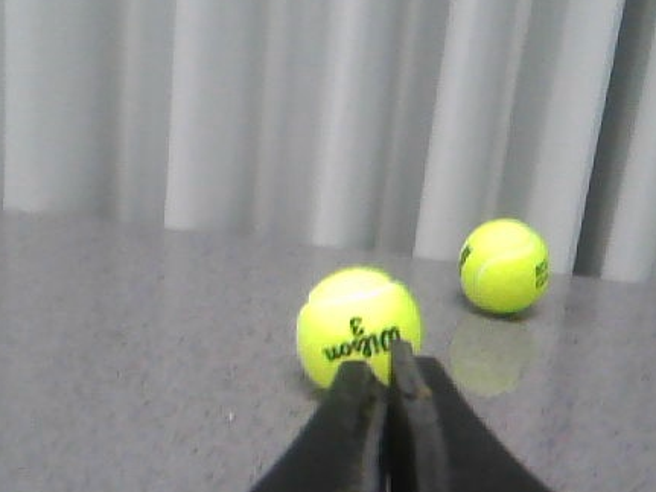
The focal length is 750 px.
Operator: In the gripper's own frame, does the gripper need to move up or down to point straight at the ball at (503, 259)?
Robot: Down
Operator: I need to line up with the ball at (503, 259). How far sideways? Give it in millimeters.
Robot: Right: 88mm
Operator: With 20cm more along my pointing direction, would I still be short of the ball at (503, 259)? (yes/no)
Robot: Yes
